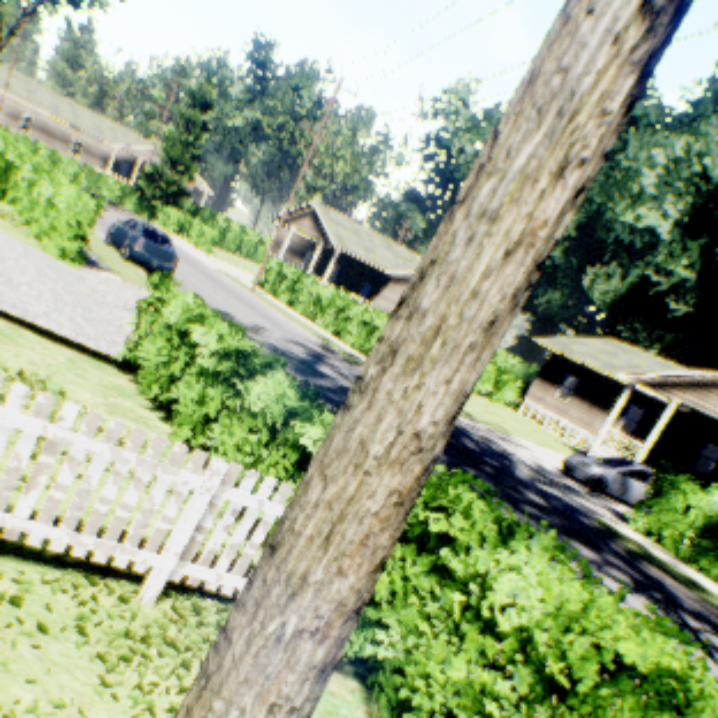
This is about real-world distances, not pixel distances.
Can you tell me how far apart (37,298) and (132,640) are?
37.5ft

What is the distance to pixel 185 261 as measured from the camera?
1706 inches

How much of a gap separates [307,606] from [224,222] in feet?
237

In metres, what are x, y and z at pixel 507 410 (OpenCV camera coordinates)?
(9.04, 3.55, 47.20)

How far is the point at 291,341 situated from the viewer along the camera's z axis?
29.8m

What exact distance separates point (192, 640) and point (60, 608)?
1.14 metres

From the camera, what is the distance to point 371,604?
6473 millimetres

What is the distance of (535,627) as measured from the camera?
5.07 metres

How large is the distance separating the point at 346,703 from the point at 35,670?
2798 mm

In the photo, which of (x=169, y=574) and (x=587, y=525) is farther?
(x=587, y=525)

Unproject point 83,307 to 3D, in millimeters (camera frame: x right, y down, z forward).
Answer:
(-6459, -1131, 17113)

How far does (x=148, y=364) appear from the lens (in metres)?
12.4

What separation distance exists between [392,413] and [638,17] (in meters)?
2.27

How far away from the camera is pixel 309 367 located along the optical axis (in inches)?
998

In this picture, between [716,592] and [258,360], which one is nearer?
[258,360]

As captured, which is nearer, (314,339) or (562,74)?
(562,74)

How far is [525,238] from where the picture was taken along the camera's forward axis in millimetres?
4194

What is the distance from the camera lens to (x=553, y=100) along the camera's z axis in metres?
4.17

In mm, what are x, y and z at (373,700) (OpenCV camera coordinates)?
(137, 3169, 6416)

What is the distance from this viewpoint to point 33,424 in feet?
17.1

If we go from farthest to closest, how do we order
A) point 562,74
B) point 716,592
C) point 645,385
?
point 645,385 > point 716,592 > point 562,74

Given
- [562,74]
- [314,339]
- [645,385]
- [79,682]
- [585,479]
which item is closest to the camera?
[562,74]

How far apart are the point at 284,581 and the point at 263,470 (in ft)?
14.4
